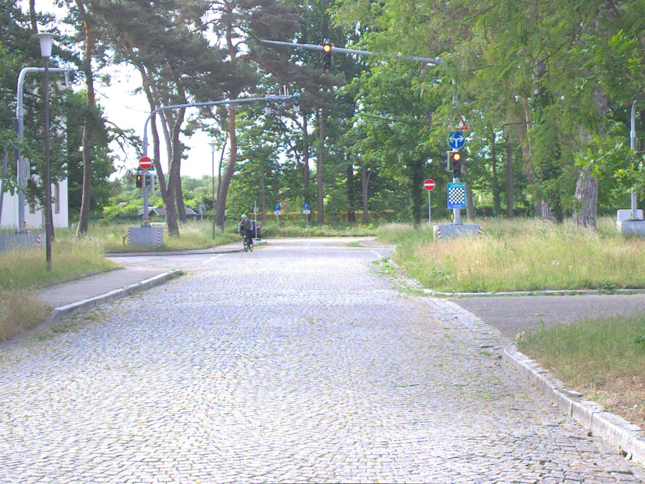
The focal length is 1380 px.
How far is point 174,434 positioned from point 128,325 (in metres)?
9.94

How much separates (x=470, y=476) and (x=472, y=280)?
19310mm

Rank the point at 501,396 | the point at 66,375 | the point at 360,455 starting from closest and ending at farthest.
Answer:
1. the point at 360,455
2. the point at 501,396
3. the point at 66,375

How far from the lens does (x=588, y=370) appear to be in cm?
1204

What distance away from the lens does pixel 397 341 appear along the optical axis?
16579mm

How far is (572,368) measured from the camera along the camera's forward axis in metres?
12.3

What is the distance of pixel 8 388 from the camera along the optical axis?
12716 mm

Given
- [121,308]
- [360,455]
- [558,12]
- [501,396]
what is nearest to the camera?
[360,455]

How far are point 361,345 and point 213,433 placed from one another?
21.3 ft

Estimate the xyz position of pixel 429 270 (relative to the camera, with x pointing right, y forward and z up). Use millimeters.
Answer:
(2566, 33266, -673)

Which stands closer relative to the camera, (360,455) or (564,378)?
(360,455)

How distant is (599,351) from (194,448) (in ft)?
16.4

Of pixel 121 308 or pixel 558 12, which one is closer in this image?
pixel 558 12

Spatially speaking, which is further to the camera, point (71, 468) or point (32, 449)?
point (32, 449)

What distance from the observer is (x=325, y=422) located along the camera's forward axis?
10126mm

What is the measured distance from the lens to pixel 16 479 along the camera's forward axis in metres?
8.02

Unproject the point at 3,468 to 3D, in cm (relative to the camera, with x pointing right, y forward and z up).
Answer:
(-194, 842, -137)

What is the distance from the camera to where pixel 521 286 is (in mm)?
26317

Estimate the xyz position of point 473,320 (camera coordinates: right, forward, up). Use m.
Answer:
(2.22, 20.30, -1.14)

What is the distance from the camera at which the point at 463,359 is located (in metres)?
14.8

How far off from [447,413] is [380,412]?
0.54m

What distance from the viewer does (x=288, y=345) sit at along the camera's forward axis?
15871 mm

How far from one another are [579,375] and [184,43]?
55.3 metres
